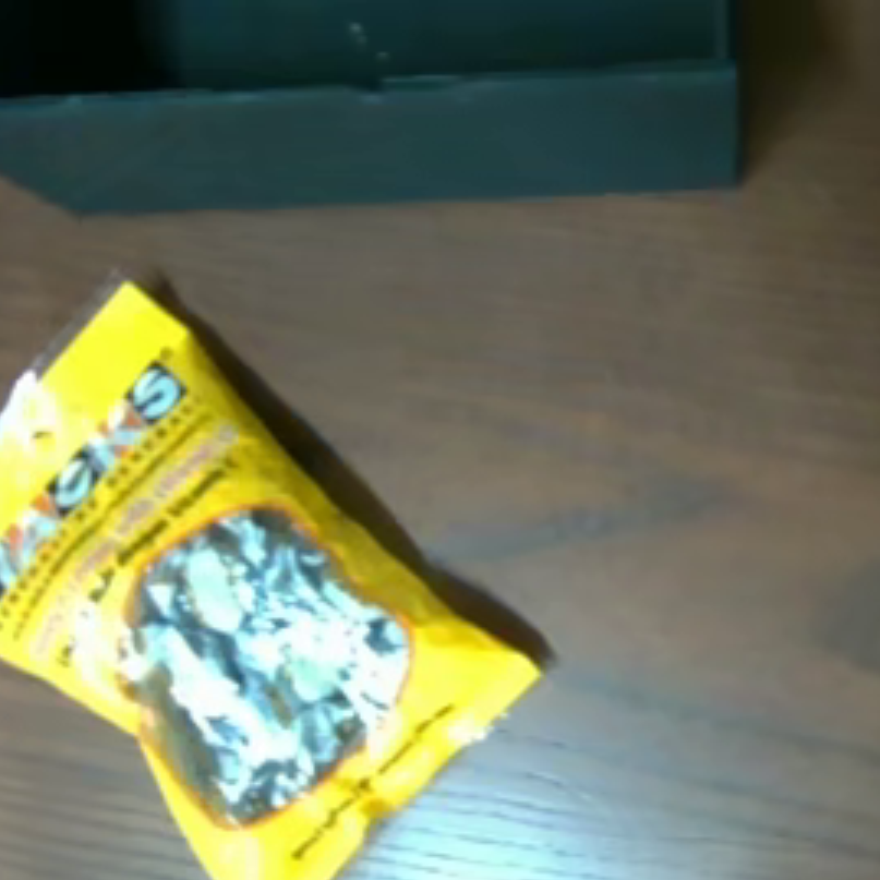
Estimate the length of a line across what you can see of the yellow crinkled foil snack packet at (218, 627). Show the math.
True size ≈ 16.5 cm
Edge pixels: (1, 415), (401, 806)
Size in pixels = √((401 − 1)² + (806 − 415)²) = 559 px
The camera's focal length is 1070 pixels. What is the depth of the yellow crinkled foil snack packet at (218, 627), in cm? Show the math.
Depth = focal length × true size ÷ size in pixels = 1070 × 16.5 ÷ 559 = 31.6 cm
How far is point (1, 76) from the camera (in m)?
0.278
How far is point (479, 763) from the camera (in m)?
0.316
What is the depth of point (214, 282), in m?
0.322
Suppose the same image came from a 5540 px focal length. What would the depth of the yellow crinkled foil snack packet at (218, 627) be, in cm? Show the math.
Depth = focal length × true size ÷ size in pixels = 5540 × 16.5 ÷ 559 = 163.5 cm
